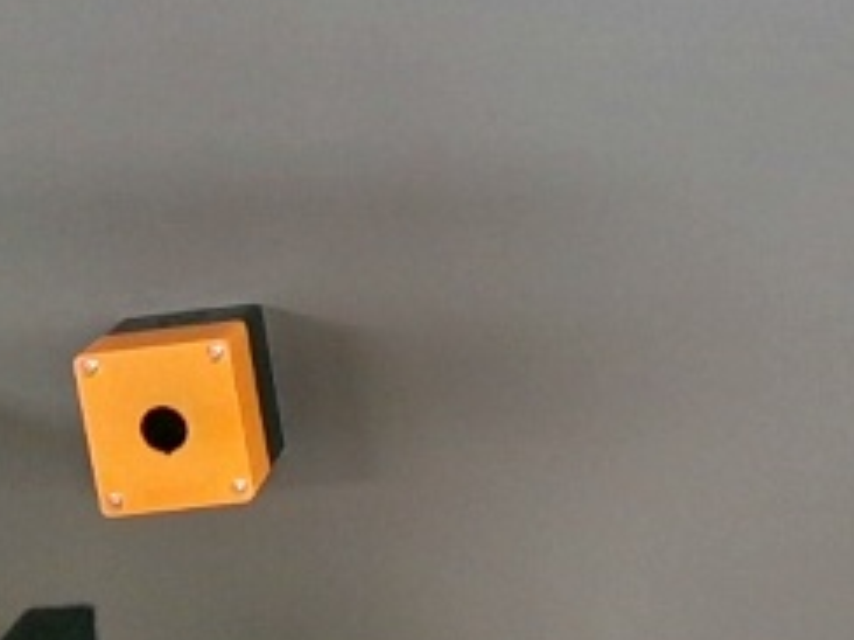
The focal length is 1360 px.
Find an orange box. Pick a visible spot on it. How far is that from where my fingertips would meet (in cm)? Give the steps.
Where the fingertips would meet: pixel (499, 624), depth ≈ 16.4 cm
Orange box: pixel (173, 389), depth ≈ 61.2 cm
Forward = object depth − fingertip depth = 61.2 − 16.4 = 44.8 cm
Right of the fingertips ≈ -17.7 cm
Down from the fingertips ≈ 5.7 cm
Total distance = √(forward² + right² + down²) = √(44.8² + (-17.7)² + 5.7²) = 48.5 cm
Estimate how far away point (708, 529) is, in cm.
68.4
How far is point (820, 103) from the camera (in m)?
0.652
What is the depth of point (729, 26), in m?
0.648
